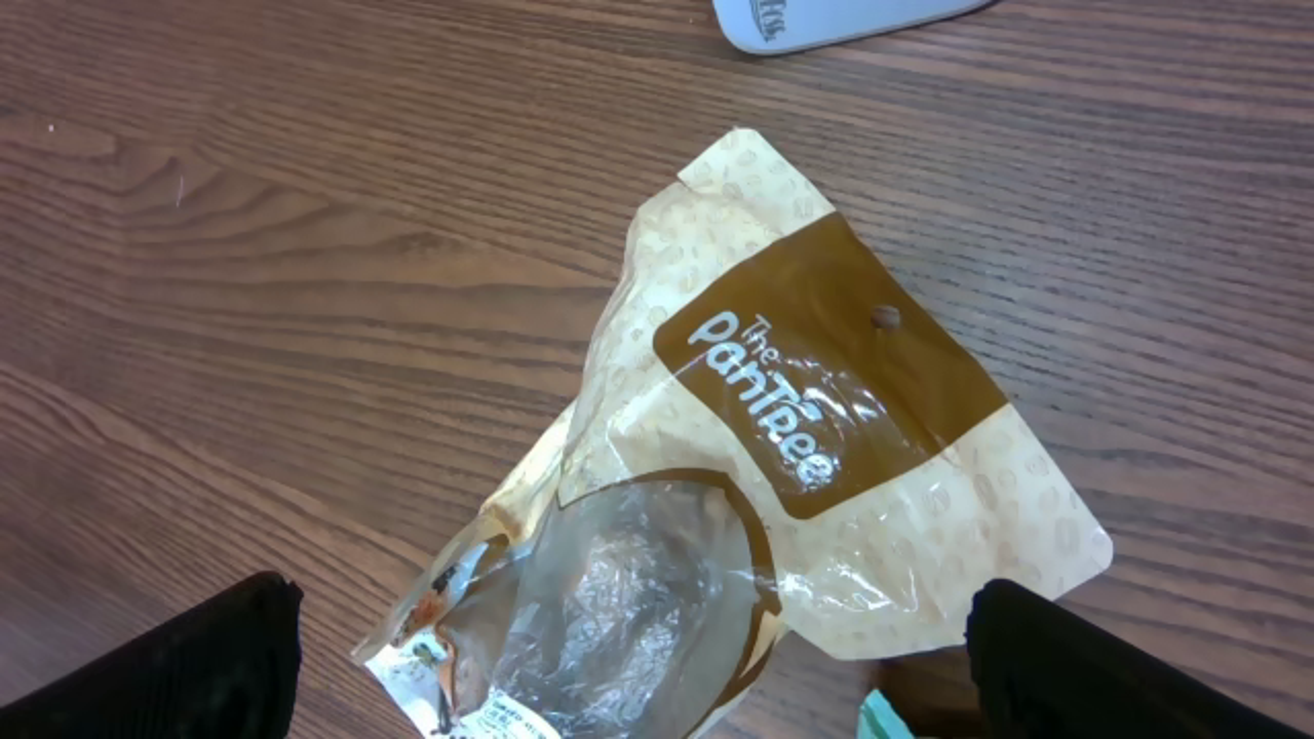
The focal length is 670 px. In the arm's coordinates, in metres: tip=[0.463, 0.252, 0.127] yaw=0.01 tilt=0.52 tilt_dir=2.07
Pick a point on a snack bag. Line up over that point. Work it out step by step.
Snack bag: pixel (791, 479)
Going straight down, the gripper lands at: (736, 506)
Gap right in the picture ≈ 0.015 m
Gap up in the picture ≈ 0.008 m
Picture right, in the arm's axes = (cos(yaw), sin(yaw)) = (cos(0.01), sin(0.01)) = (1.000, 0.010)
Picture up, in the arm's axes = (-sin(yaw), cos(yaw)) = (-0.010, 1.000)
Move = gap right · picture right + gap up · picture up = 0.015 · (1.000, 0.010) + 0.008 · (-0.010, 1.000) = (0.015, 0.008) m
New position = tip + move = (0.463, 0.252) + (0.015, 0.008) = (0.478, 0.260) m
Length of the move = √(0.015² + 0.008²) = 0.017 m
Lined up before the move (within 0.02 m)? 0.017 < 0.02, so yes
